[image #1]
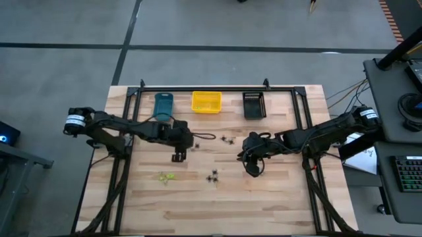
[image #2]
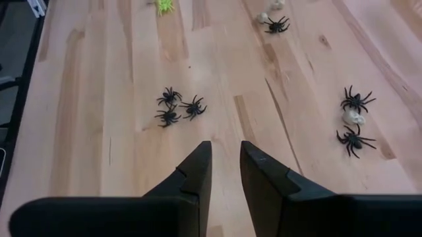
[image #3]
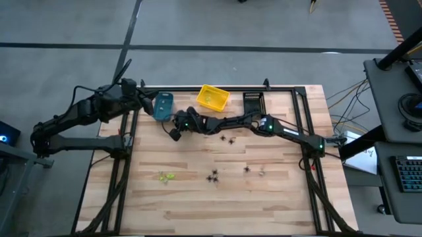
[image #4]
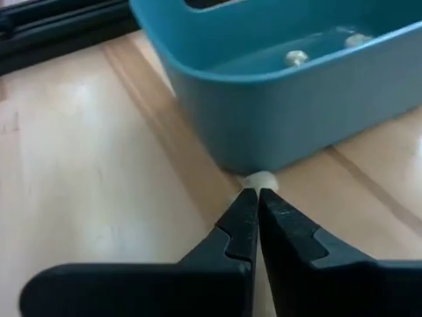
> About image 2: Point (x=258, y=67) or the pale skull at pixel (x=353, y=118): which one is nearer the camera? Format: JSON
{"answer": "pale skull at pixel (x=353, y=118)"}
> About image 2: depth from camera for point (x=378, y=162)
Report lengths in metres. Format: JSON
{"answer_m": 0.200}
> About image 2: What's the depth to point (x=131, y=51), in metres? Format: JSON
{"answer_m": 0.333}
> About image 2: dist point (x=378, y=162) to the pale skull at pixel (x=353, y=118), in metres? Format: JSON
{"answer_m": 0.047}
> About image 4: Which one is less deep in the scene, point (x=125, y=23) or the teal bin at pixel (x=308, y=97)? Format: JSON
{"answer": "teal bin at pixel (x=308, y=97)"}
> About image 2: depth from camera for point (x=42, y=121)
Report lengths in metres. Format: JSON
{"answer_m": 0.314}
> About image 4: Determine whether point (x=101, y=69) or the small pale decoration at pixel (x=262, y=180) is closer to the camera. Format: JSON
{"answer": "small pale decoration at pixel (x=262, y=180)"}
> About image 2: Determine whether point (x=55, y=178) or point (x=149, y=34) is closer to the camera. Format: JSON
{"answer": "point (x=55, y=178)"}
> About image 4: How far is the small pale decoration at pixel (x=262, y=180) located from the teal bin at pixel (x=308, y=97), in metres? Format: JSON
{"answer_m": 0.044}
